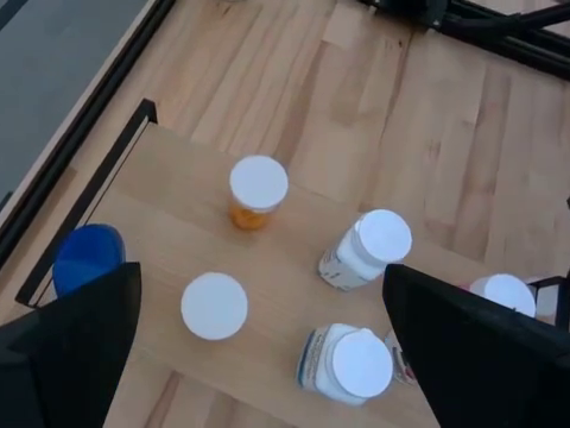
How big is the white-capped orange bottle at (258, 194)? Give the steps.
True size ≈ 6.2 cm
Opposite edges: (258, 156), (258, 227)
Size in the image = 227 − 156 = 71 px
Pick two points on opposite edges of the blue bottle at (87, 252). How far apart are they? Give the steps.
True size ≈ 4.4 cm
Opposite edges: (53, 271), (120, 236)
Size in the image = √((120 − 53)² + (271 − 236)²) = 76 px
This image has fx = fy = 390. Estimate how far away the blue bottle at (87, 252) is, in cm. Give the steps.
Depth = focal length × true size / size in the image = 390 × 4.4 / 76 = 22.6 cm
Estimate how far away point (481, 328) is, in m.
0.072
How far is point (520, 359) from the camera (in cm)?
6.4
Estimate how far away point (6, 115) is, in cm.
146.6
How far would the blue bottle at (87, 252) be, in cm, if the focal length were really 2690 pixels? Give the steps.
Depth = focal length × true size / size in the image = 2690 × 4.4 / 76 = 155.7 cm
